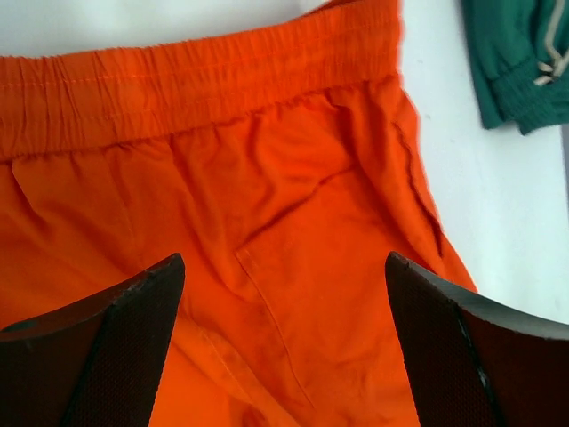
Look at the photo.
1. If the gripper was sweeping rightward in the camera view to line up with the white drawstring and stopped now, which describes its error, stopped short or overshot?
stopped short
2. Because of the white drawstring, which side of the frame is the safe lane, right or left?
left
